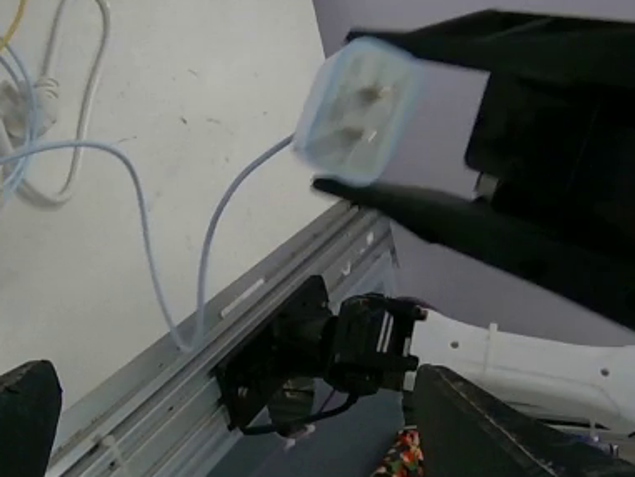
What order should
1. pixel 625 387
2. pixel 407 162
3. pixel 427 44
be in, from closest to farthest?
pixel 427 44, pixel 625 387, pixel 407 162

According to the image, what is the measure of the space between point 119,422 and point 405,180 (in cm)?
50.5

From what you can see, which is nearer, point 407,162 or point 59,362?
point 59,362

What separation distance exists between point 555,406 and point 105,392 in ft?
1.161

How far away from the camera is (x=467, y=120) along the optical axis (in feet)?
2.592

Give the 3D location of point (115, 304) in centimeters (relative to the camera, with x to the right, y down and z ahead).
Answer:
(-15.3, 5.0, 48.3)

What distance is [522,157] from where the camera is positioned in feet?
0.836

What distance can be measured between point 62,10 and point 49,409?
15.46 inches

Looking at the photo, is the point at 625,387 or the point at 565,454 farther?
the point at 625,387

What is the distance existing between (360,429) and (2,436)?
0.740 m

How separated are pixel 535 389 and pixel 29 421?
0.476 metres

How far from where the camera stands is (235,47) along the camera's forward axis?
0.631 metres

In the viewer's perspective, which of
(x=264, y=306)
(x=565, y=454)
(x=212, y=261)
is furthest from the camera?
(x=264, y=306)

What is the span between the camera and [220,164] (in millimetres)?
603

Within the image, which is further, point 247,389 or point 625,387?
point 247,389

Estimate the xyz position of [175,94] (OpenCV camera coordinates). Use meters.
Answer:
(-0.120, -0.121, 0.555)

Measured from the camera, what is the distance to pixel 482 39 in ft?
0.716

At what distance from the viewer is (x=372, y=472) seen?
0.828 metres

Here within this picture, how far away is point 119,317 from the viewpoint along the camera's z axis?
0.484 m

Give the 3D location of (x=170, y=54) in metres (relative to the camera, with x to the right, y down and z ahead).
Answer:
(-0.123, -0.153, 0.552)

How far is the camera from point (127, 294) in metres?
0.494

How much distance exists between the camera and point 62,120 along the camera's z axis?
45.2 cm

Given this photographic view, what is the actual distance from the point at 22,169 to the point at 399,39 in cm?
29.6
